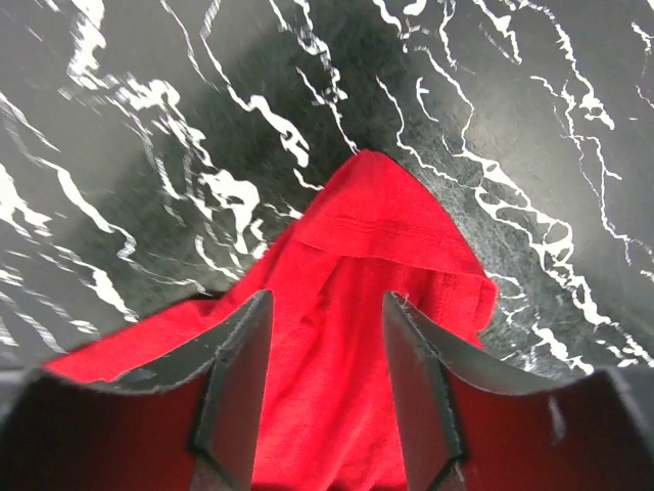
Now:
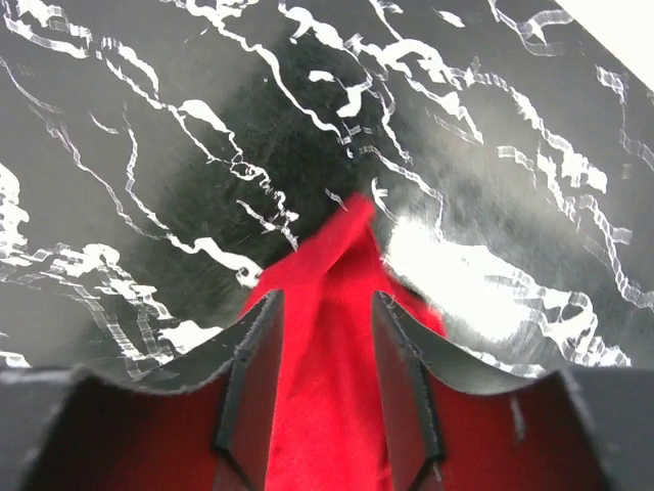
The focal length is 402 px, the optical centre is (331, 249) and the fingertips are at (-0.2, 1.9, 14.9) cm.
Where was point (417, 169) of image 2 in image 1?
[458, 76]
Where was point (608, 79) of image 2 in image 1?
[640, 36]
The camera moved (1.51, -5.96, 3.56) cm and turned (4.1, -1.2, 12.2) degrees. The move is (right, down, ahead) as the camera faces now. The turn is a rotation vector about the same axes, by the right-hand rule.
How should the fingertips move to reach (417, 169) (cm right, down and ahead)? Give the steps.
In image 1: (458, 76)
Lens distortion: small
Corrected for the turn = (458, 76) rotated by (-4.1, 1.2, -12.2) degrees = (428, 85)
Parallax in y = 85 - 169 = -84 px
Pixels from centre = 85 - 249 = -164 px
Depth = (focal length · move down - pixels from centre · move ahead) / parallax = (402 · (-5.96) - (-164) · 3.56) / (-84) = (-2395.92 - (-583.84)) / (-84) = -1812.08 / (-84) = 21.6 cm
Right of the camera = (x - centre x) · depth / focal length = (417 - 331) · 21.6 / 402 = 4.6 cm
Down from the camera = (y - centre y) · depth / focal length = (169 - 249) · 21.6 / 402 = -4.3 cm
Offset = (right, down, depth) - fingertips = (4.6, -4.3, 21.6) - (-0.2, 1.9, 14.9) = (4.8, -6.2, 6.7) cm
Would closing now pinch that exact spot? no
